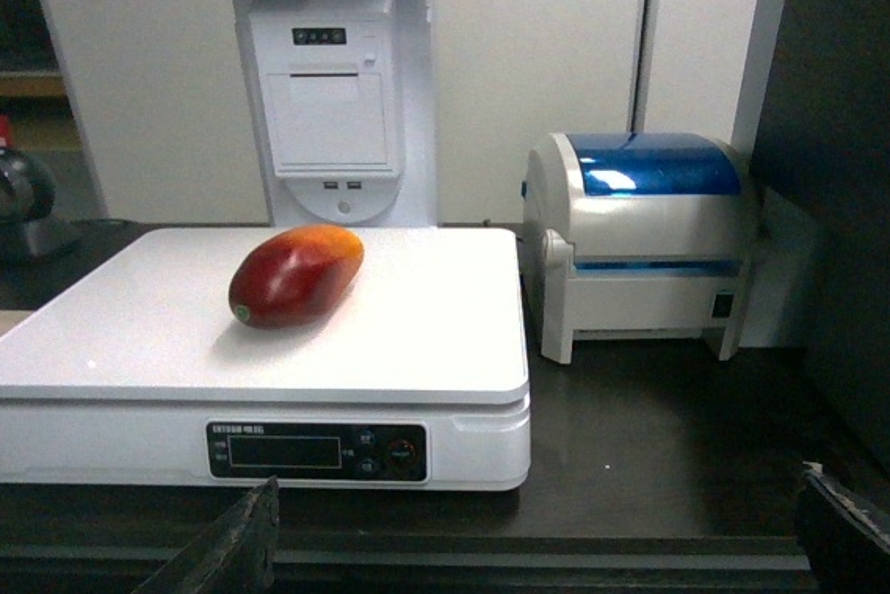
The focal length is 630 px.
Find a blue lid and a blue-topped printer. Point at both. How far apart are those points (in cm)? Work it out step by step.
Blue lid: at (618, 171), depth: about 50.5 cm
Blue-topped printer: at (641, 220), depth: about 49.5 cm
Gap in the image plane: about 4.4 cm
Depth gap = 50.5 - 49.5 = 1.0 cm
Distance = sqrt(gap in the image plane^2 + depth gap^2) = sqrt(4.4^2 + 1.0^2) = 4.5 cm
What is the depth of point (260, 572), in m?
0.091
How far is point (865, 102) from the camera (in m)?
0.349
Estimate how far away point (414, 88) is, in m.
0.611
